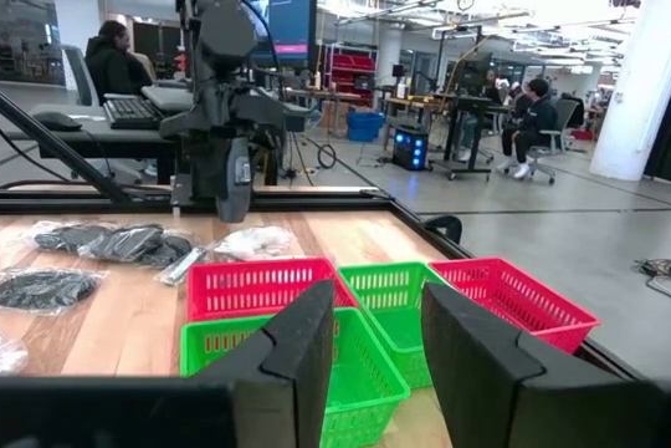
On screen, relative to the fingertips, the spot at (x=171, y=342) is lower.
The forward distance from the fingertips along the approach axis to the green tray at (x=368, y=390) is 173mm.
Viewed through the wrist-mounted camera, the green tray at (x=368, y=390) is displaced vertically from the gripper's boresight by 193mm down.
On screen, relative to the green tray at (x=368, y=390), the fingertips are higher.
